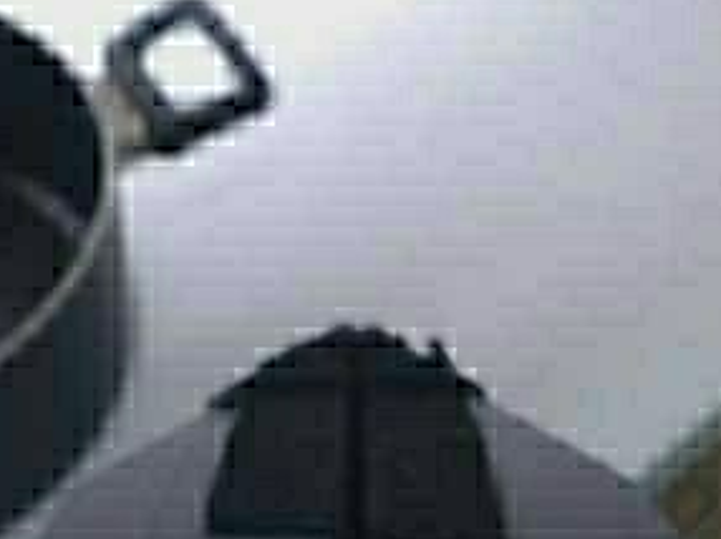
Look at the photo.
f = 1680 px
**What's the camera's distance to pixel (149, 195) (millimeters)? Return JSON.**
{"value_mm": 678}

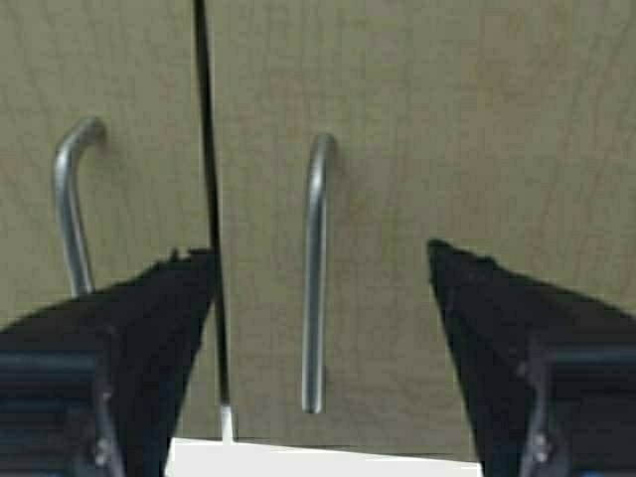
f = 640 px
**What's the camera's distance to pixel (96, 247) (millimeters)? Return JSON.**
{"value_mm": 228}

